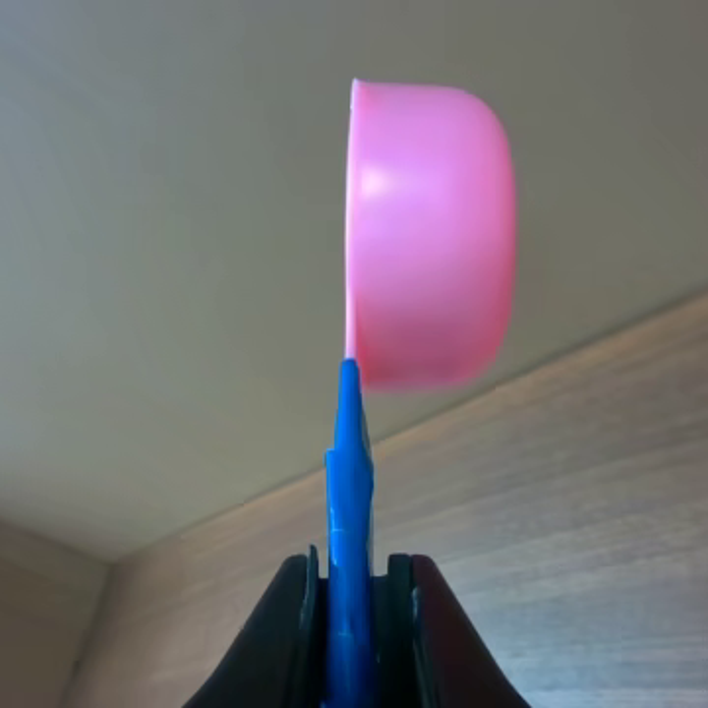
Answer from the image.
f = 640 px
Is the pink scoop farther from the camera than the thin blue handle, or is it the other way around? pink scoop
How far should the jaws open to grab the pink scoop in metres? 0.035
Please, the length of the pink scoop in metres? 0.069
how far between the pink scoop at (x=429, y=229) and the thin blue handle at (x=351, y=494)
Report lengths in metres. 0.063
